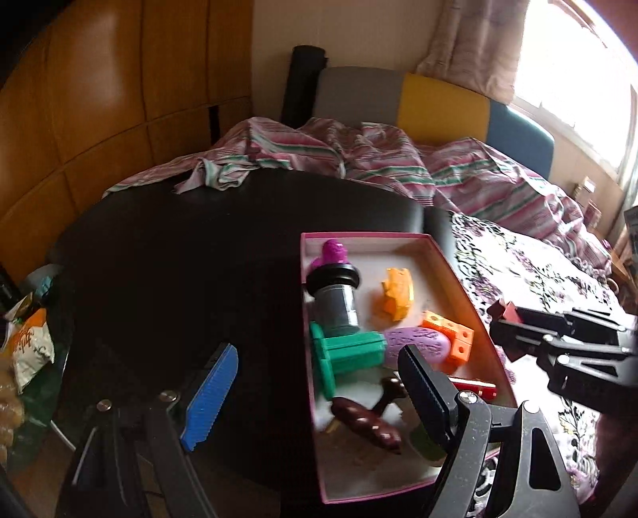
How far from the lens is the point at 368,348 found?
19.5 centimetres

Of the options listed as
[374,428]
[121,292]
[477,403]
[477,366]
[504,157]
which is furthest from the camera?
[504,157]

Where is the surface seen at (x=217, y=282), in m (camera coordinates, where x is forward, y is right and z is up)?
(0.296, -0.127, -0.005)

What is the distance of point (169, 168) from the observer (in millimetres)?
594

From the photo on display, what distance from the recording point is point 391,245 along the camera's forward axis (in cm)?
33.4

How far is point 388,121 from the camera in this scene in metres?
0.817

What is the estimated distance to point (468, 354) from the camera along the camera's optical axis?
8.77 inches

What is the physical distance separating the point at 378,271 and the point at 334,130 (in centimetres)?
76.4

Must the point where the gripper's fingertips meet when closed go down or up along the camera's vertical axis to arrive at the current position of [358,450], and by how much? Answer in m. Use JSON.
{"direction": "down", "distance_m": 0.076}

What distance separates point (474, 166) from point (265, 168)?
2.131 ft

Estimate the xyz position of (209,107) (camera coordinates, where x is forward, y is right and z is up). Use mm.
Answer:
(886, -521, 831)

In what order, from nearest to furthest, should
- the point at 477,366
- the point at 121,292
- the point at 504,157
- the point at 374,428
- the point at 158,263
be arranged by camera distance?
the point at 374,428
the point at 477,366
the point at 121,292
the point at 158,263
the point at 504,157

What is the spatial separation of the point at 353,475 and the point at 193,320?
228 mm

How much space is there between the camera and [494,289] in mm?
306

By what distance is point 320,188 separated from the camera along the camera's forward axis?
50.3cm

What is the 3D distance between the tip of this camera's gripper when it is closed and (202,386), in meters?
0.068

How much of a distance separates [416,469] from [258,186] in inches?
21.42

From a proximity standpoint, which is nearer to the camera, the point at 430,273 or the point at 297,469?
the point at 297,469

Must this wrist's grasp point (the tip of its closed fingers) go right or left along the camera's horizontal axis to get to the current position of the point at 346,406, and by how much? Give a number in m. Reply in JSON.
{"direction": "right", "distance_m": 0.020}

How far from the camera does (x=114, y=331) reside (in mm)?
228

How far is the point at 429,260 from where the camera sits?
1.066ft

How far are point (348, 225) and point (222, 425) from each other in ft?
1.125

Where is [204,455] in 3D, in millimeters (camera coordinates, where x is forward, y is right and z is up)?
(154, -97, -152)

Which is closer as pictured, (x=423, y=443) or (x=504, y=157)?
(x=423, y=443)

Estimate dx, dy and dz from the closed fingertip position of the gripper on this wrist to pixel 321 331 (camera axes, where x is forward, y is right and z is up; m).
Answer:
(0.077, 0.004, -0.011)

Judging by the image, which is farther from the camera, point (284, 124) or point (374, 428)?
point (284, 124)

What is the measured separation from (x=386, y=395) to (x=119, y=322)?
12.51 inches
